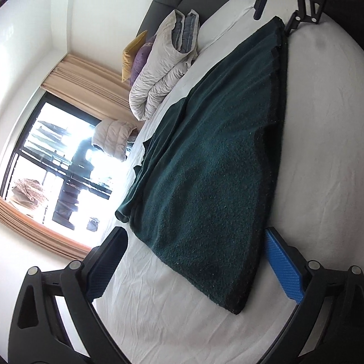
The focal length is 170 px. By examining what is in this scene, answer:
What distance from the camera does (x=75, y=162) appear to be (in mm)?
3085

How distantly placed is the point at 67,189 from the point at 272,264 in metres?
4.051

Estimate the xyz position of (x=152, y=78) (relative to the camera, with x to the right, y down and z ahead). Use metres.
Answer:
(-0.246, -0.820, 1.184)

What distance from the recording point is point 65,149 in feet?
9.070

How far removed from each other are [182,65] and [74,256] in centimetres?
250.4

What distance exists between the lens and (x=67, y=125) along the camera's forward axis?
2.728 m

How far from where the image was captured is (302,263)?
6.3 centimetres

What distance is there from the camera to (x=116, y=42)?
188.6 cm

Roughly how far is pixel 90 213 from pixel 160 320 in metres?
3.880

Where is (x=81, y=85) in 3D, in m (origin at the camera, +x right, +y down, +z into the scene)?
(-1.724, -1.602, 2.214)

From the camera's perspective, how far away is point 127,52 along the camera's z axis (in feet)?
3.848

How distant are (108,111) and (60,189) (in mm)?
2064

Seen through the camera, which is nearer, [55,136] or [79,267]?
[79,267]

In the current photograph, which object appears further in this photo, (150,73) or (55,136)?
(55,136)

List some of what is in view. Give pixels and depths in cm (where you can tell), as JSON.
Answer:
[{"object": "pale padded jacket", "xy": [114, 137], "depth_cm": 230.1}, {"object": "dark green knit garment", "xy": [212, 157]}, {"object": "window", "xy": [59, 174]}, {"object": "white bed sheet", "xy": [339, 168]}]

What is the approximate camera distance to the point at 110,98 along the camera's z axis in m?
2.440

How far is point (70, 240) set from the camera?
1.945 metres

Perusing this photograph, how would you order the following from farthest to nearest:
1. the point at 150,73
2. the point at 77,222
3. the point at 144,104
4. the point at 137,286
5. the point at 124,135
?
1. the point at 77,222
2. the point at 124,135
3. the point at 144,104
4. the point at 150,73
5. the point at 137,286
